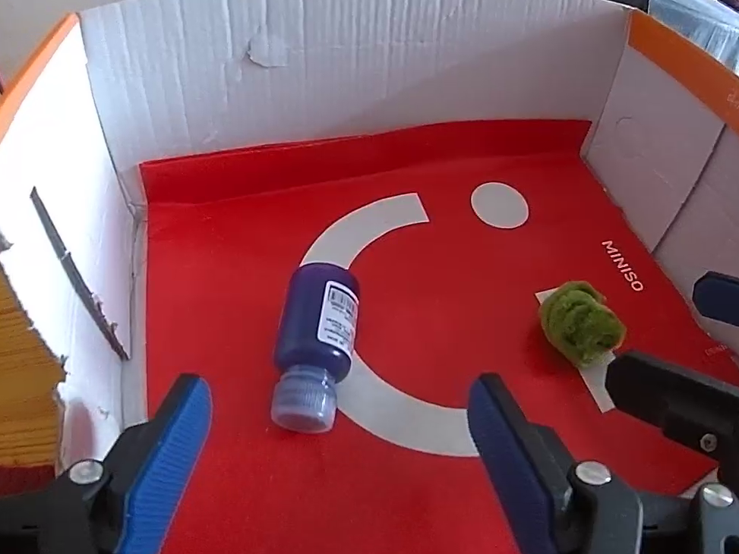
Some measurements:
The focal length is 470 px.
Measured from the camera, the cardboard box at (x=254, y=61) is eighteen centimetres away.
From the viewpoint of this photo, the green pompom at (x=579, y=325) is sixteen centimetres away.
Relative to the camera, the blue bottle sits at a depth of fifteen centimetres.
